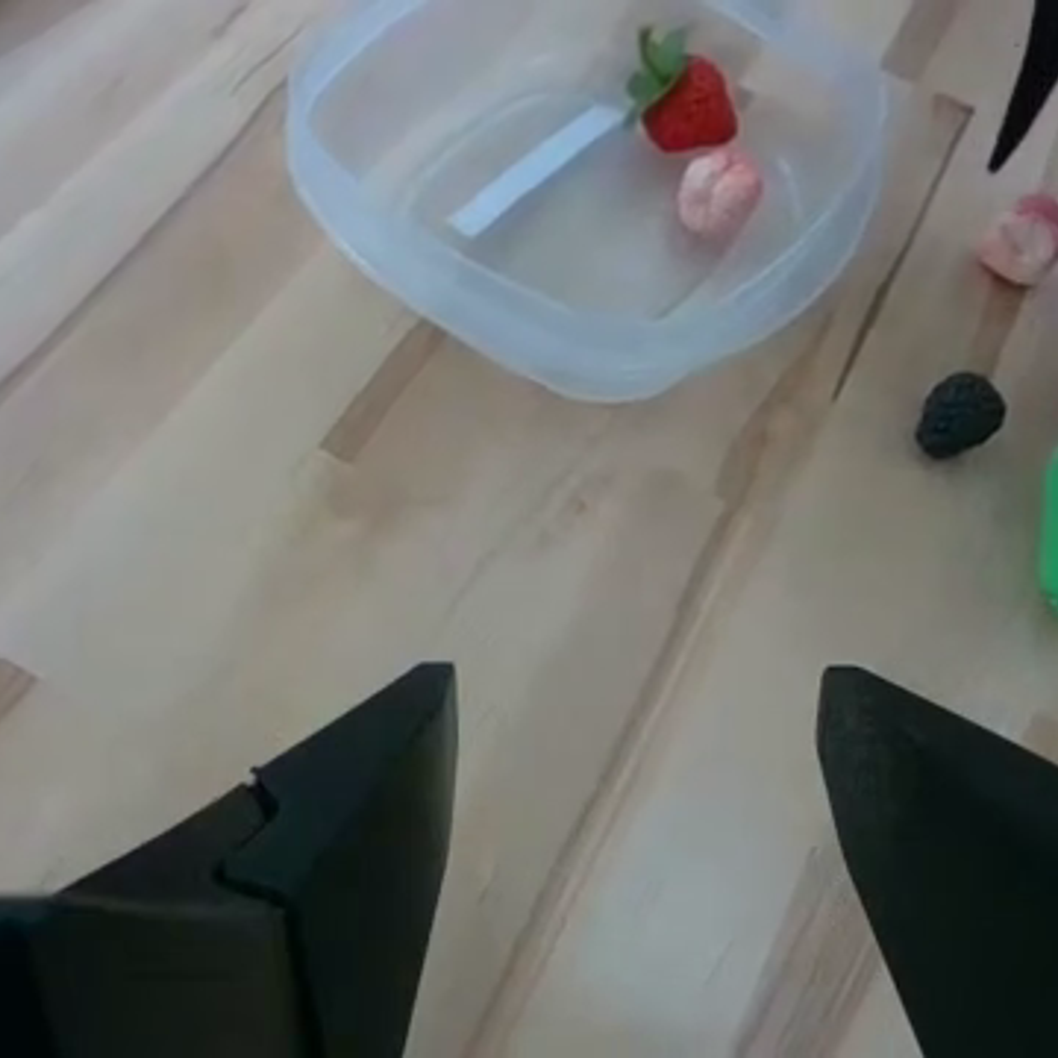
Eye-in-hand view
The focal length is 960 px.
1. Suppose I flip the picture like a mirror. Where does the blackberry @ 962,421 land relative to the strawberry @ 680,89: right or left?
Left.
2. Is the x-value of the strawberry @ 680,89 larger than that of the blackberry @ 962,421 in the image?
No.
